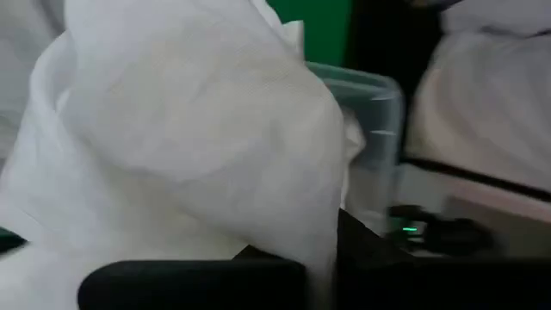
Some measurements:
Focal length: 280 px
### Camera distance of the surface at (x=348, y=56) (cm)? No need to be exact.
42

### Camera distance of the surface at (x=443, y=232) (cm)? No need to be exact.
52

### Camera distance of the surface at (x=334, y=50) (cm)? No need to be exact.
40

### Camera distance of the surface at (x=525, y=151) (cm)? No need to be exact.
61

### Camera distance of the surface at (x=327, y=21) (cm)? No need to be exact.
38

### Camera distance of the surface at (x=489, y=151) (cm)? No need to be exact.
67

